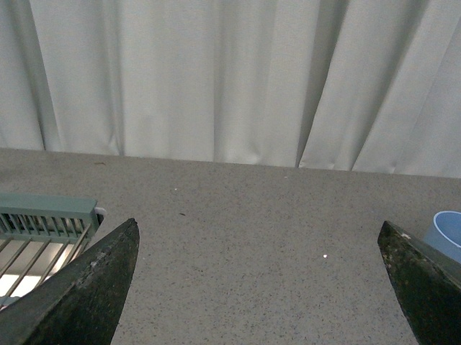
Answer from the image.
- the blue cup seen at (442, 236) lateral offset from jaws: right by 26 cm
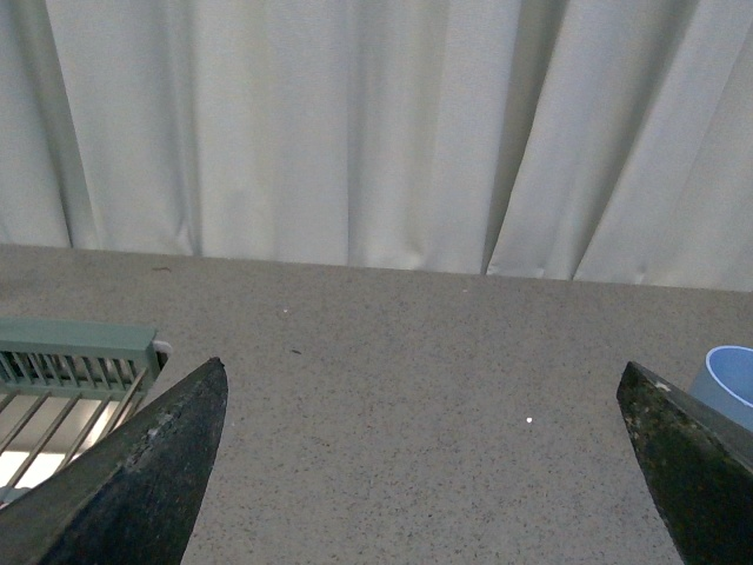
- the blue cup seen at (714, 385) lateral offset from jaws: right by 25 cm
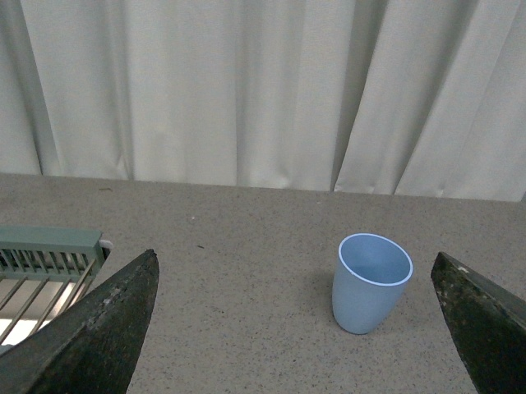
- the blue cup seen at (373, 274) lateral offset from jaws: right by 13 cm
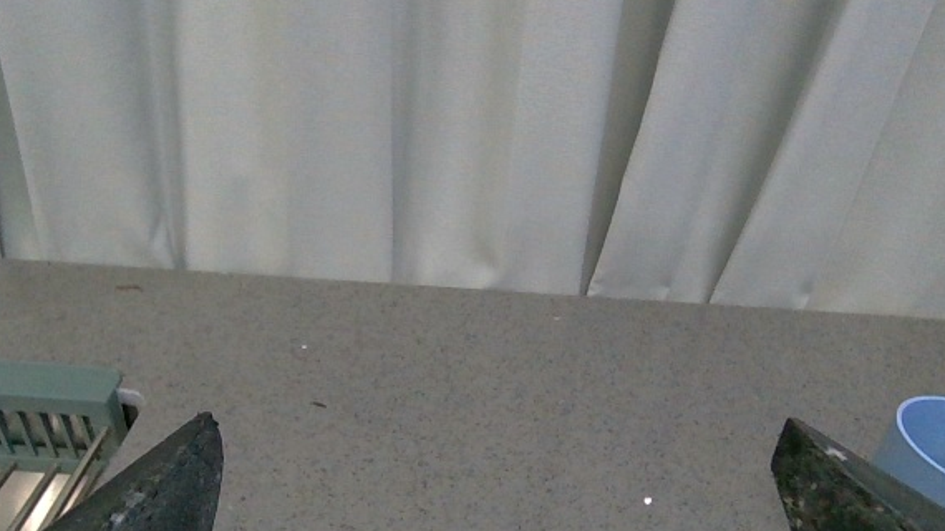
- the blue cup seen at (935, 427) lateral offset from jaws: right by 30 cm
